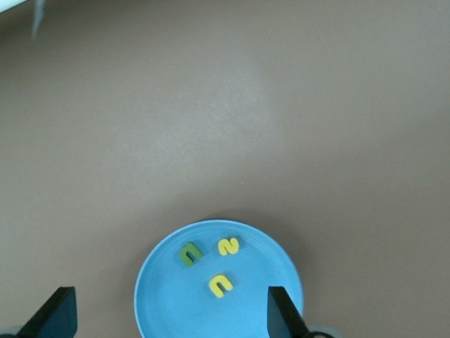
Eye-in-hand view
- how far is the blue plate near (174, 318) in front of gripper along the direction its pointing
- Approximately 22.5 centimeters
- To aim at the blue plate near (174, 318), must I shift up or down in what my camera sees?
- Down
